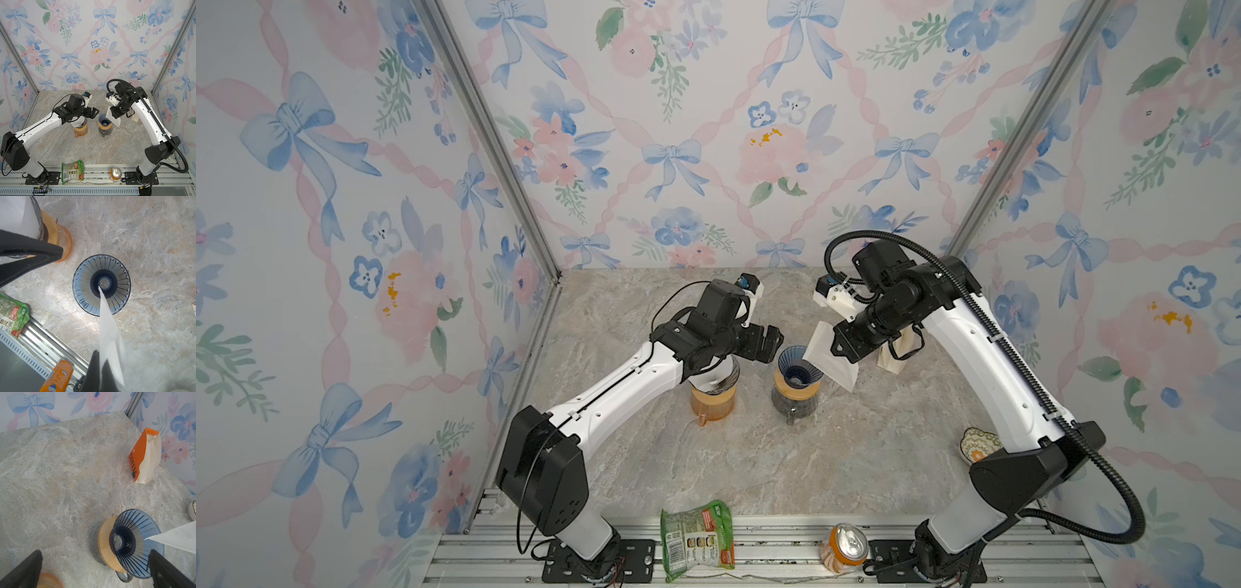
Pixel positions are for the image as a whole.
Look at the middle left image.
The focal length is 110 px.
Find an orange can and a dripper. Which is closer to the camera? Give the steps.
Orange can: at (59, 375), depth ≈ 32.7 cm
Dripper: at (111, 274), depth ≈ 21.8 cm
Comparison: 21.8 < 32.7
Closer to the camera: dripper
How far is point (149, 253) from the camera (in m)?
0.309
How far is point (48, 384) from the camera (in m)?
0.299
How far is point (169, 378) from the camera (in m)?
0.351
